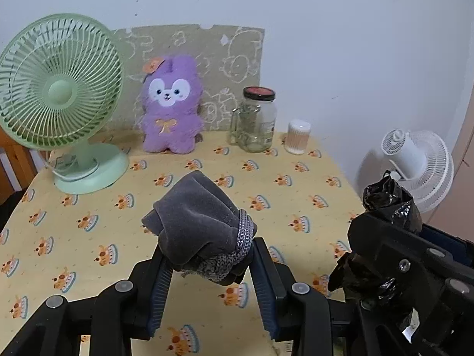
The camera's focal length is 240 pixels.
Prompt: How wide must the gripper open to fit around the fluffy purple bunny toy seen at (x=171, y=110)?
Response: 12.5 centimeters

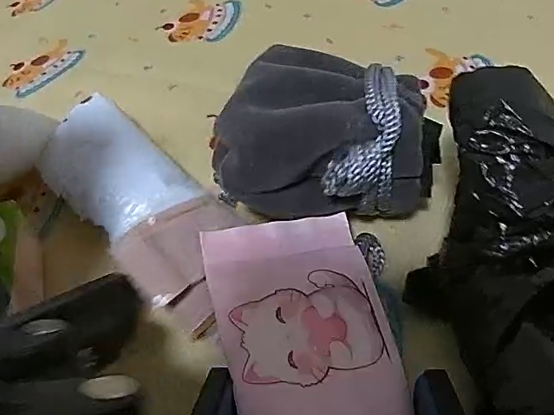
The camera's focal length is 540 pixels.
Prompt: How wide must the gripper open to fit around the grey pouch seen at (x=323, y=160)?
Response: 5.5 centimeters

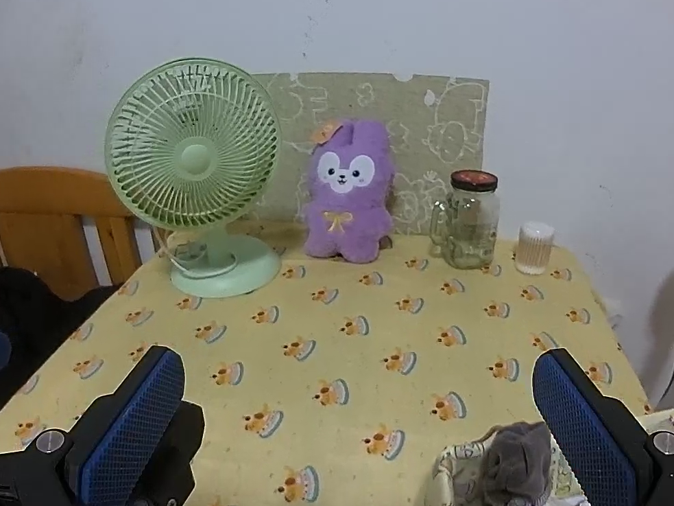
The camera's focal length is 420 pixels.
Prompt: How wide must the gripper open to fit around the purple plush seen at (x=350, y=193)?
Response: 12.7 centimeters

